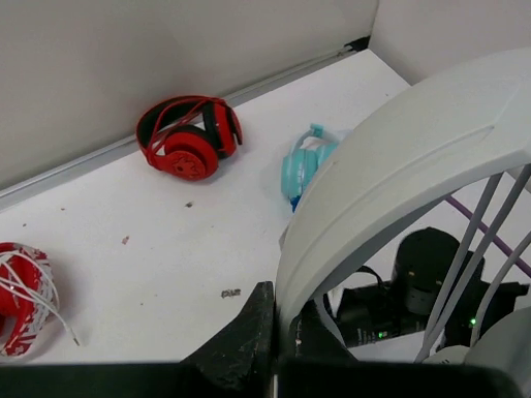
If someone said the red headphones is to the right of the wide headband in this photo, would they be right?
no

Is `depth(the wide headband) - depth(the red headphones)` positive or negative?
negative

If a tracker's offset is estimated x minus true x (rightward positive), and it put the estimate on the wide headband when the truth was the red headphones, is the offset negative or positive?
positive

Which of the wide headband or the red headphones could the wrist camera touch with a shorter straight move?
the wide headband

